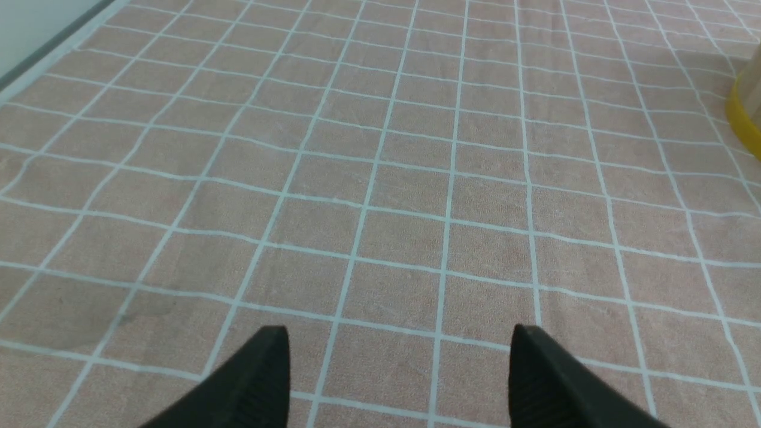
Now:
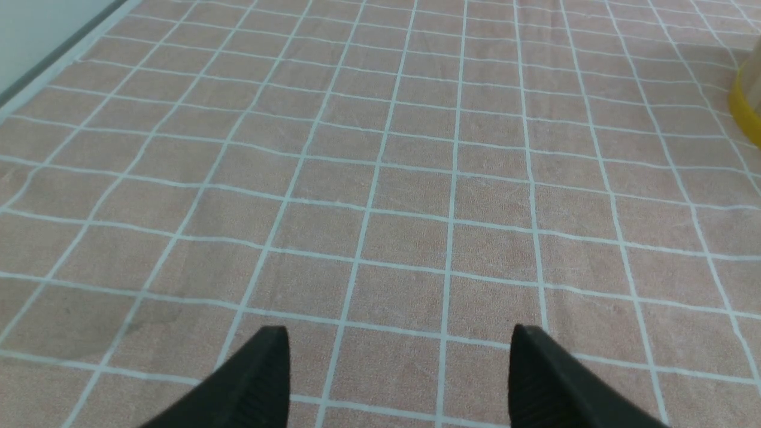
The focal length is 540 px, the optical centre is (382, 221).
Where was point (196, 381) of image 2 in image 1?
[189, 375]
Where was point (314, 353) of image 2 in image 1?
[308, 349]
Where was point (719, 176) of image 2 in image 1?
[715, 183]
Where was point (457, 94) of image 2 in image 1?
[456, 94]
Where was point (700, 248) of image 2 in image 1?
[694, 254]
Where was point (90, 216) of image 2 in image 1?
[85, 206]
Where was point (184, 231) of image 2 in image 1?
[179, 224]
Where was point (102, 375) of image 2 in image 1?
[94, 366]
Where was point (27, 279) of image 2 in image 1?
[21, 268]
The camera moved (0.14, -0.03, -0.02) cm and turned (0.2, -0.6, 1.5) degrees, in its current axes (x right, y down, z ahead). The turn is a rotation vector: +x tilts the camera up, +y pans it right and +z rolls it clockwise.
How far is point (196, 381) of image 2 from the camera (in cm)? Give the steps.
Same point in image 1: (189, 375)
Lens distortion: small
Without the rotation = (189, 375) rotated by (-0.2, 0.6, -1.5) degrees = (199, 381)
Disparity in x = 199 - 196 = 3 px, too small to triangulate
Depth ≈ 22.1 cm
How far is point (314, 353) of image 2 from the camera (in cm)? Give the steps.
Same point in image 1: (308, 349)
Lens distortion: small
Without the rotation = (308, 349) rotated by (-0.2, 0.6, -1.5) degrees = (317, 353)
Disparity in x = 317 - 314 = 3 px, too small to triangulate
Depth ≈ 23.4 cm
